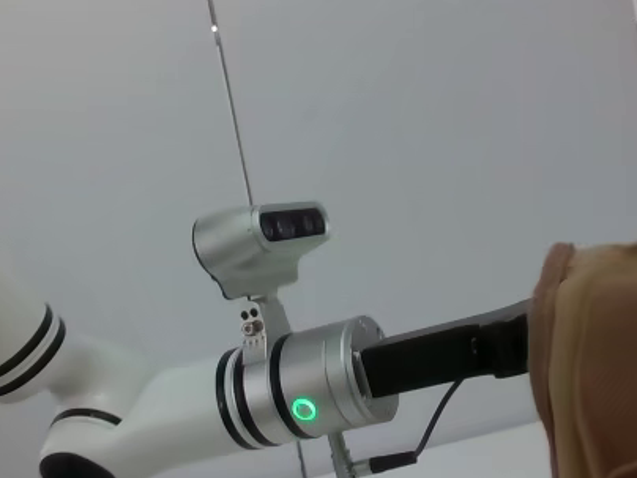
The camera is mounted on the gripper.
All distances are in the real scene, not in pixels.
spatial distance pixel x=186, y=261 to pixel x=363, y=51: 247mm
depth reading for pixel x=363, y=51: 866mm
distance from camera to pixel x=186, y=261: 839mm
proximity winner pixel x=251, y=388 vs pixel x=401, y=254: Pixel x=251, y=388
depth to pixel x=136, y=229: 830mm
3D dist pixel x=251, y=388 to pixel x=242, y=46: 409mm
